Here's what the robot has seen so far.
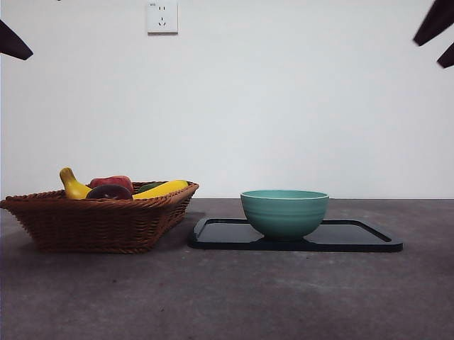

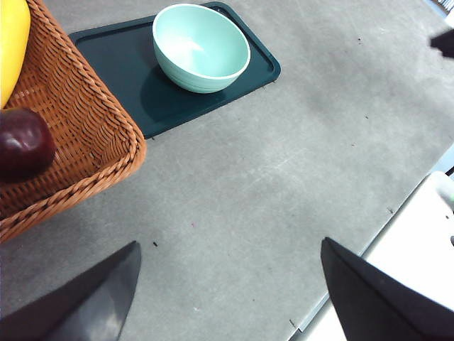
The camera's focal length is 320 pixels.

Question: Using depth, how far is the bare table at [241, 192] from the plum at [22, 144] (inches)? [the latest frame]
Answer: Around 8.7 inches.

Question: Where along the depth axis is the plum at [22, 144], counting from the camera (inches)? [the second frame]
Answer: Its depth is about 9.9 inches.

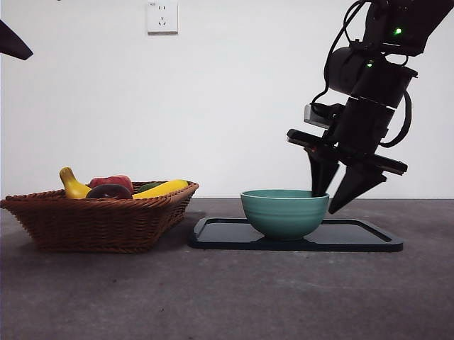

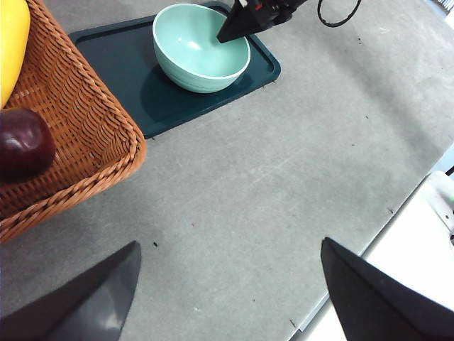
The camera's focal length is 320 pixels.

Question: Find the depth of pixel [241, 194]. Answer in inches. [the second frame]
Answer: That's 14.9 inches.

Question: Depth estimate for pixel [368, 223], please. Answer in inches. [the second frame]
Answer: Pixel [368, 223] sits about 16.7 inches away.

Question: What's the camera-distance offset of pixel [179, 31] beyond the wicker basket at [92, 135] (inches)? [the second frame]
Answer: Pixel [179, 31] sits 4.1 inches further back.

